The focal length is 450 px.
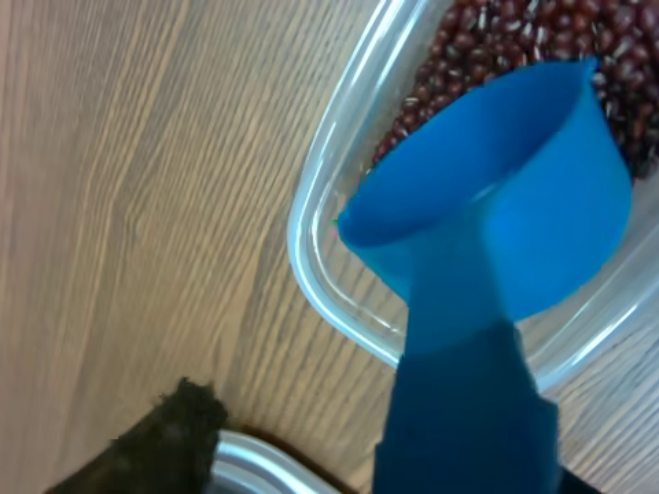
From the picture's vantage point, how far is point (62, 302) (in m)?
0.33

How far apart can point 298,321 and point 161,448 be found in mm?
206

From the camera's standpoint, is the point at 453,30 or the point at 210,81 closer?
the point at 453,30

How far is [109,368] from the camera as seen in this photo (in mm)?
338

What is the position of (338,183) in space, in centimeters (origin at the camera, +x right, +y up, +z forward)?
(0.3, 2.4, 16.8)

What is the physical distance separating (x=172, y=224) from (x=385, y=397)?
0.551ft

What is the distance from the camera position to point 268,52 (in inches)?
8.91

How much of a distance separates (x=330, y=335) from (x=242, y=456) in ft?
0.33

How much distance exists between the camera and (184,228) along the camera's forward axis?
10.87 inches

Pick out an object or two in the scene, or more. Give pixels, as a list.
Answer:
- blue scoop (516, 206)

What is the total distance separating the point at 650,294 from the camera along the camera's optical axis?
20.3 cm

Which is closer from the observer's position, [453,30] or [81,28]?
[453,30]

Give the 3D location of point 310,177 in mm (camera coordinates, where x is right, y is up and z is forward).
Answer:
(-7, 25, 161)

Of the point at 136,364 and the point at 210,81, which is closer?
the point at 210,81

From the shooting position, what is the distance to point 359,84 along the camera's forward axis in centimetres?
14.4

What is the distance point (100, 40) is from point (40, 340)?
0.24 meters

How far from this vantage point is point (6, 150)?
0.30 metres

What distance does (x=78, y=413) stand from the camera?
0.37 m
